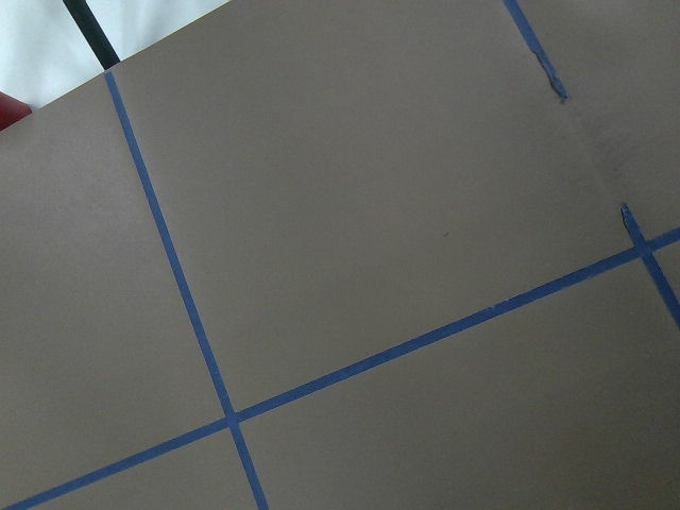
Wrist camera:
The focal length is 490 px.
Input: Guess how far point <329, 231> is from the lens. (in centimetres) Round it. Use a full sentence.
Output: Point <329, 231> appears at a camera distance of 47cm.
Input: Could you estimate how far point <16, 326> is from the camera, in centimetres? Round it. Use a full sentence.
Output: The distance from the camera to point <16, 326> is 53cm.
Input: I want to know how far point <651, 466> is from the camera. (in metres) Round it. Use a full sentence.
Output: The range from the camera to point <651, 466> is 0.39m.
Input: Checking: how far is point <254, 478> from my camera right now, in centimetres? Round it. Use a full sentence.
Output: Point <254, 478> is at a depth of 46cm.
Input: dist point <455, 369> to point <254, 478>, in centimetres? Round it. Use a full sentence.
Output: The real-world distance between point <455, 369> and point <254, 478> is approximately 21cm.
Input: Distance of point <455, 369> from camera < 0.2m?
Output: No
